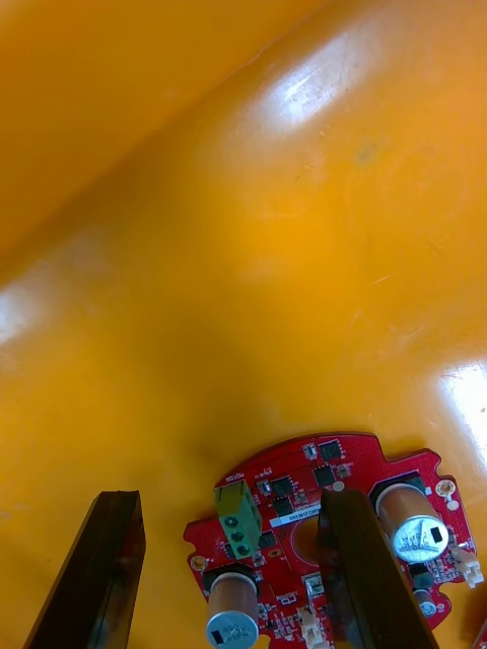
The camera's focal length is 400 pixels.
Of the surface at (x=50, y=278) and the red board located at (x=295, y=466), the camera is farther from the red board located at (x=295, y=466).
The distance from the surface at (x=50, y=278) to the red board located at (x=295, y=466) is 4 inches.
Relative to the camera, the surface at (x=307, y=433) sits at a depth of 5 inches.
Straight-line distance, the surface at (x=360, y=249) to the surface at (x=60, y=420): 4 inches.
